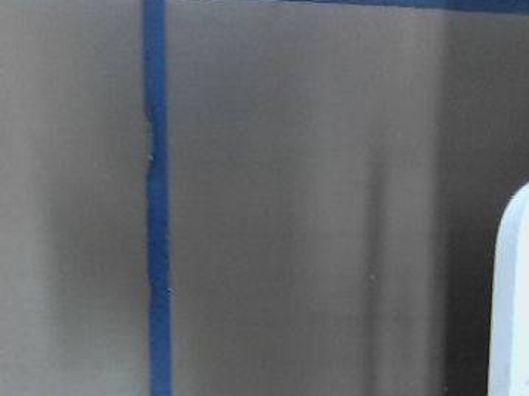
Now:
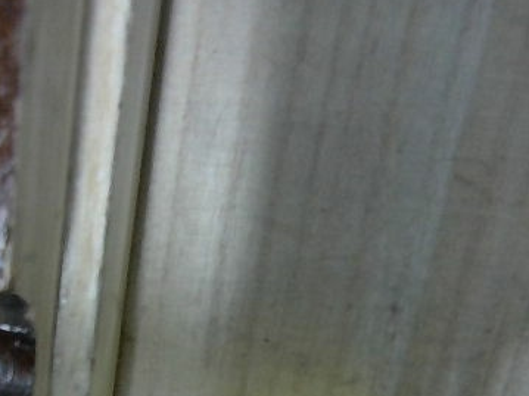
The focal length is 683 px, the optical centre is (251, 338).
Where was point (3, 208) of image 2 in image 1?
out of view
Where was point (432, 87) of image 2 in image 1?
out of view
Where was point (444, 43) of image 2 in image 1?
out of view
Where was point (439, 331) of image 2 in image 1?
out of view
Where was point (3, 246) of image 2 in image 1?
out of view
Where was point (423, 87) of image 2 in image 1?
out of view
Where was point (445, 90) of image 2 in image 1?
out of view
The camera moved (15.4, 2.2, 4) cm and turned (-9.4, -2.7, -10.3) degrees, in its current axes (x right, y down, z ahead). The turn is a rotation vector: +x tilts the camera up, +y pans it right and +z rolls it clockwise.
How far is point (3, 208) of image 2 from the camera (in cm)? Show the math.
Match in image 1: out of view, so can't triangulate
Depth by eye: about 10.6 cm
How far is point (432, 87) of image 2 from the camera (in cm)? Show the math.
Match in image 1: out of view, so can't triangulate
Depth by eye: about 16.6 cm
